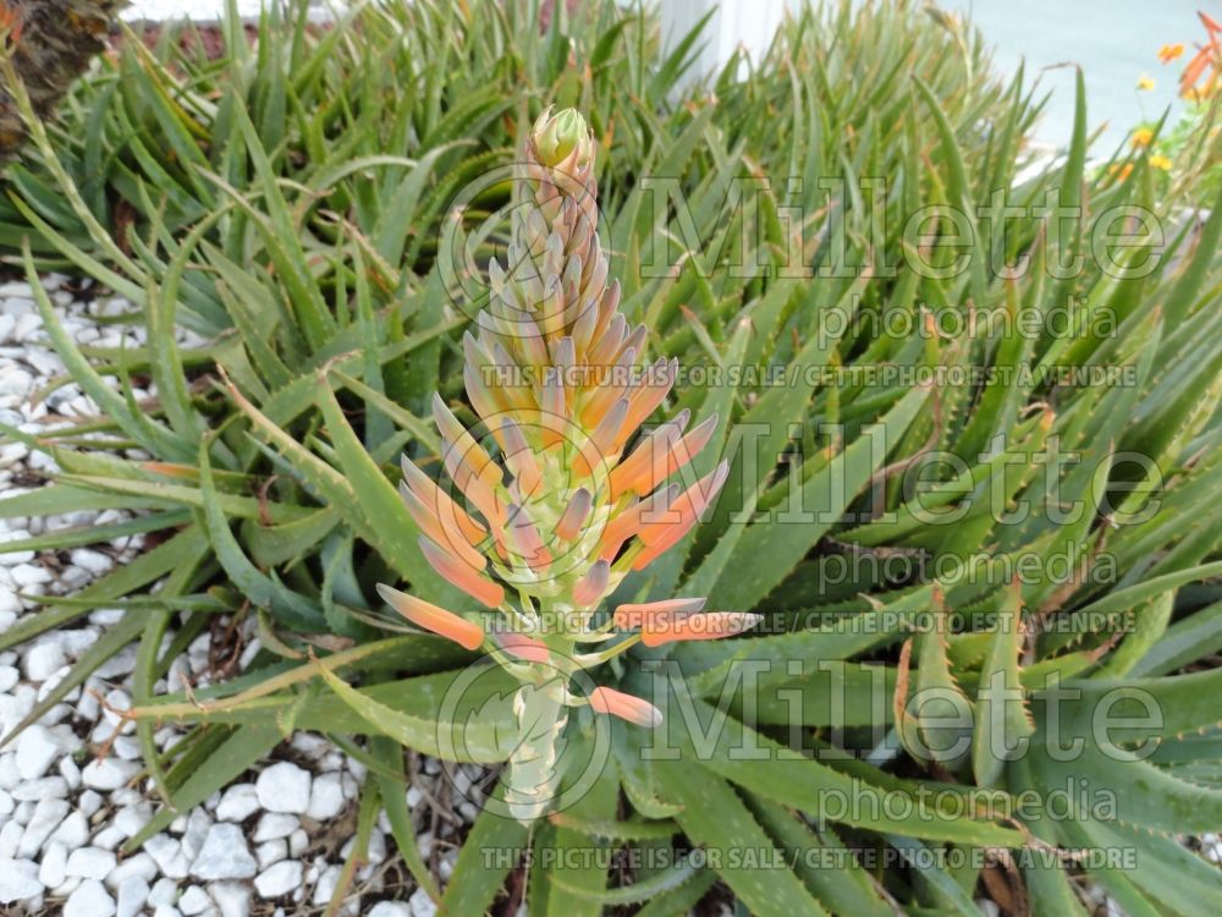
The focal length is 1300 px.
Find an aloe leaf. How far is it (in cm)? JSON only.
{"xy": [813, 501], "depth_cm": 52.2}
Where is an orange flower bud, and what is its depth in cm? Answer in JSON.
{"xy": [697, 627], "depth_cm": 33.6}
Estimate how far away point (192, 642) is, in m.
0.598
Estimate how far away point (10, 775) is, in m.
0.537
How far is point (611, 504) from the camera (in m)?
0.345
